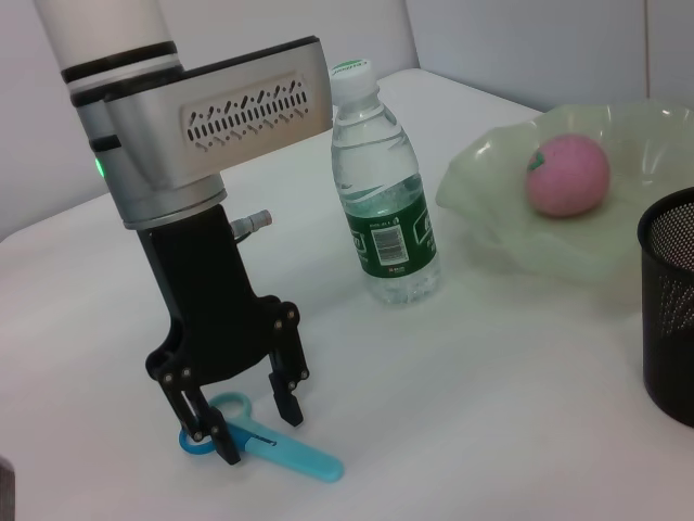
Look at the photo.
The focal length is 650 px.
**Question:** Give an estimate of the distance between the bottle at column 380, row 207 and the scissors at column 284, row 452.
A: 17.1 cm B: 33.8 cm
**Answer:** A

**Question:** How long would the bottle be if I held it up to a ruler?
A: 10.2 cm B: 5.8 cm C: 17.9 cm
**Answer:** C

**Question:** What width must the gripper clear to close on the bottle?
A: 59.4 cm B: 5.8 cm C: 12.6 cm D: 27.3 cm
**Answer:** B

